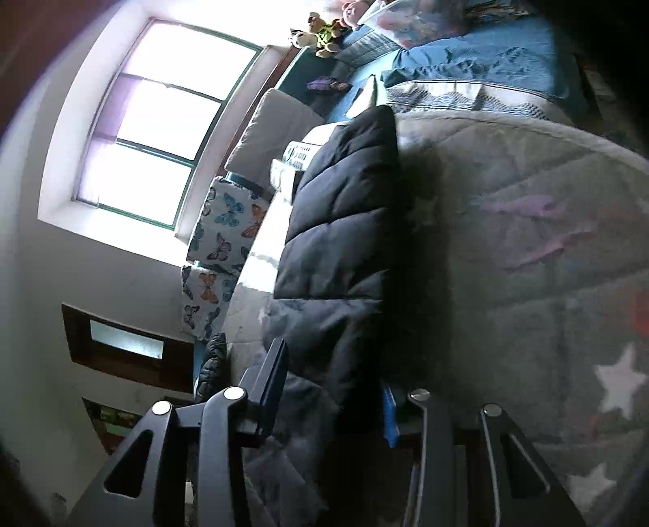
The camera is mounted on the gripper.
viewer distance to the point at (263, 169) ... 1.493 m
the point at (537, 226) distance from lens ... 0.083 m
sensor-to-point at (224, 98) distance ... 1.728 m
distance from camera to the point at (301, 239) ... 0.160 m
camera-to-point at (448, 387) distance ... 0.102 m
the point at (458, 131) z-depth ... 0.134 m
